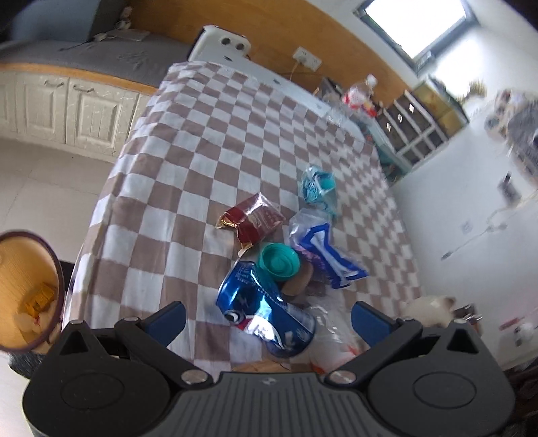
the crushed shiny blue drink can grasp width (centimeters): 4.7
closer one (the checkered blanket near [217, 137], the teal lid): teal lid
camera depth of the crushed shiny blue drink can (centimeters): 21.9
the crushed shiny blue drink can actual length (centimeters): 10.0
